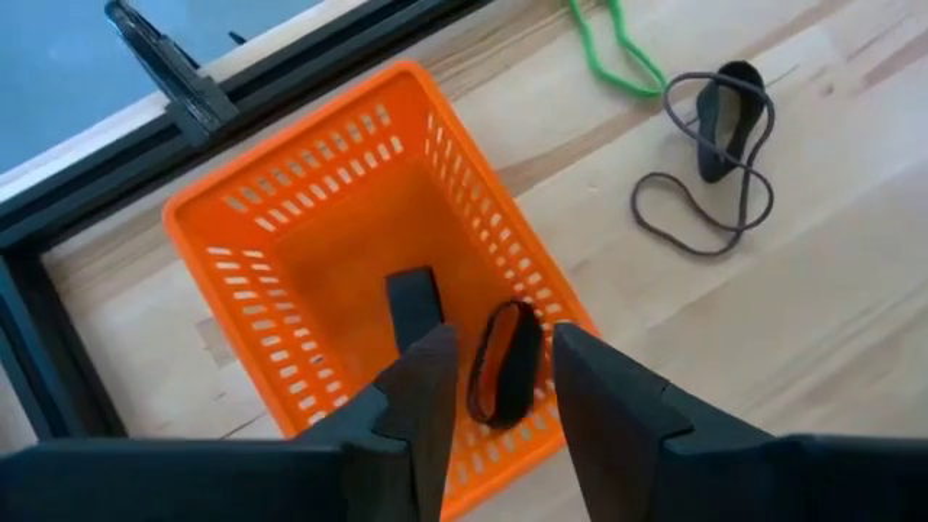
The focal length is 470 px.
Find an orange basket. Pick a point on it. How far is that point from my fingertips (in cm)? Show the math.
Where the fingertips would meet: at (510, 347), depth ≈ 11.0 cm
Orange basket: at (292, 261), depth ≈ 22.3 cm
Forward = object depth - fingertip depth = 22.3 - 11.0 = 11.3 cm
Right of the fingertips ≈ -9.3 cm
Down from the fingertips ≈ -2.1 cm
Total distance = √(forward² + right² + down²) = √(11.3² + (-9.3)² + (-2.1)²) = 14.8 cm
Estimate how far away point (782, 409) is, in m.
0.220
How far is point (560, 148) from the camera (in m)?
0.233
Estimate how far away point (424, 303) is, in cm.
20.1
